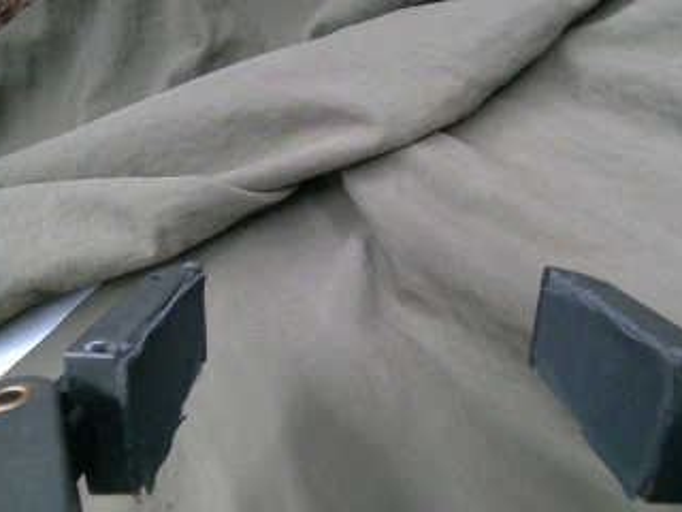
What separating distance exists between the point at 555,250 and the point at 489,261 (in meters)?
0.022

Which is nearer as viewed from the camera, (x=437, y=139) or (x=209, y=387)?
(x=209, y=387)

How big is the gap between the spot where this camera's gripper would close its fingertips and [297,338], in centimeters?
4.7

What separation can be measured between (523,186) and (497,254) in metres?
0.033

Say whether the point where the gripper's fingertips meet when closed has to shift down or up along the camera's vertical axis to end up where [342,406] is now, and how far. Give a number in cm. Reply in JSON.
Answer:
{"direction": "down", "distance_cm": 3.6}

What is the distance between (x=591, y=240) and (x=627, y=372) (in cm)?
9.5

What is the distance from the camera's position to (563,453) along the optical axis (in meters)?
0.121

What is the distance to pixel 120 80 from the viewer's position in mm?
253

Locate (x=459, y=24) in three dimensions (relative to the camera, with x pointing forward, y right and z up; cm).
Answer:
(20.3, 5.1, 10.0)

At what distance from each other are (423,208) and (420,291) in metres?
0.033

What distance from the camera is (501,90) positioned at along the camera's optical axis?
0.673ft

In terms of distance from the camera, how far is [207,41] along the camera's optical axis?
256mm

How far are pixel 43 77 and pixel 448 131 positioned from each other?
23.3cm

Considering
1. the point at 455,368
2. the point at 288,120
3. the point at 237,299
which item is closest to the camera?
the point at 455,368

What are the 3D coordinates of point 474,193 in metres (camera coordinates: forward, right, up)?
(0.171, 0.048, 0.023)

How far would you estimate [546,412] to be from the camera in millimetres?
128

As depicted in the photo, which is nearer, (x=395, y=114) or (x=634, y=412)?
(x=634, y=412)

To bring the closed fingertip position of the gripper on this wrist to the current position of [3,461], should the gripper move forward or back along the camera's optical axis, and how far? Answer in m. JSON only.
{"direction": "back", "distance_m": 0.063}

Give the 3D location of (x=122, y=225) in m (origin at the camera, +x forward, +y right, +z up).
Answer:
(0.175, -0.085, 0.012)

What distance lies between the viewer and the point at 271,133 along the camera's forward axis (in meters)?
0.192

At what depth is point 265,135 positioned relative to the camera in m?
0.192

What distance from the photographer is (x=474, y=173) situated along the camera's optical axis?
6.83 inches

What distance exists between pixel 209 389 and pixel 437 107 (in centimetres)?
13.6

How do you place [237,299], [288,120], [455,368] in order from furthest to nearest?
[288,120], [237,299], [455,368]

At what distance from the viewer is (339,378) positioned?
0.141 m

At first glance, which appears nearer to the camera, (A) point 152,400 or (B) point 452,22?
(A) point 152,400

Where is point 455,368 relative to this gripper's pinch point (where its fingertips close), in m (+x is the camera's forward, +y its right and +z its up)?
(0.026, 0.029, -0.024)
